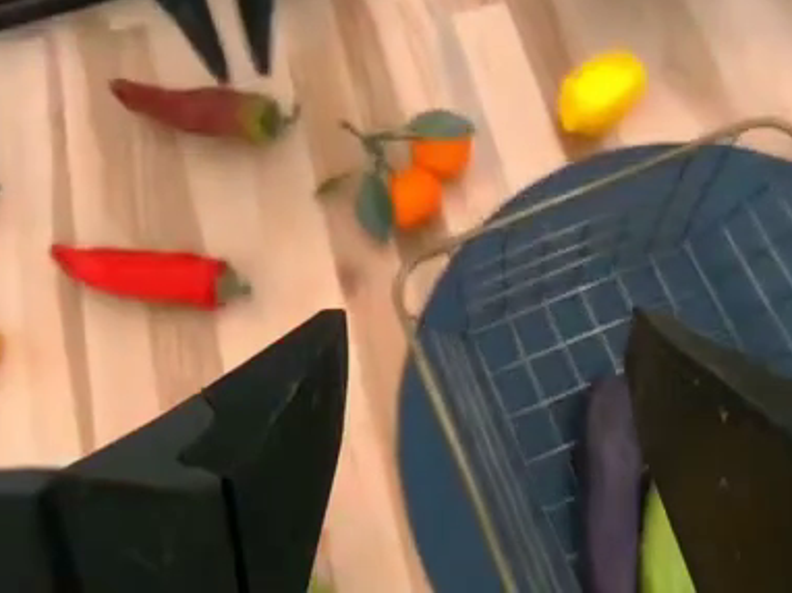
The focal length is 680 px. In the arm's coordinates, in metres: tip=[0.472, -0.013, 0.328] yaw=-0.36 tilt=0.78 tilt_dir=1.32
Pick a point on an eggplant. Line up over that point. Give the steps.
Eggplant: pixel (608, 459)
Going straight down, the gripper lands at: (499, 468)
Error right in the image ~ 0.060 m
Error up in the image ~ 0.001 m
Image right, in the arm's axes = (cos(yaw), sin(yaw)) = (cos(-0.36), sin(-0.36)) = (0.936, -0.352)
Image up, in the arm's axes = (-sin(yaw), cos(yaw)) = (0.352, 0.936)
Move = error right * image right + error up * image up = 0.060 * (0.936, -0.352) + 0.001 * (0.352, 0.936) = (0.057, -0.020) m
Goal = tip + move = (0.472, -0.013) + (0.057, -0.020) = (0.529, -0.033) m
Distance to move = sqrt(0.057**2 + (-0.020)**2) = 0.060 m
Already lined up (within 0.02 m)? 0.060 >= 0.02, so no
